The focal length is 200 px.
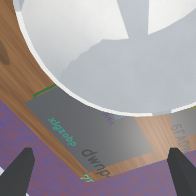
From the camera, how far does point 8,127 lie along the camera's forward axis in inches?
8.25

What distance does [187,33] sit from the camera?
0.14 meters

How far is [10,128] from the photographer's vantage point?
210mm

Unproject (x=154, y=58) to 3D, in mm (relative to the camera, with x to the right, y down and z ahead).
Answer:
(42, -30, 154)

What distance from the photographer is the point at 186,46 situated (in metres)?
0.15

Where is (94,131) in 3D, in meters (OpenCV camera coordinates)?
(-0.004, 0.035, 0.210)

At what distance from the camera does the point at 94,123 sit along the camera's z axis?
0.668 ft

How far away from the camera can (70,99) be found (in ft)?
0.61

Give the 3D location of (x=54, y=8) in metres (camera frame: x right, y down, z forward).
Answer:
(-0.027, -0.055, 0.123)

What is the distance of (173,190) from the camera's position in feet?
0.90

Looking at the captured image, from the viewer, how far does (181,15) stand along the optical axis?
0.460ft

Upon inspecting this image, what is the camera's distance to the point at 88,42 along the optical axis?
145 mm
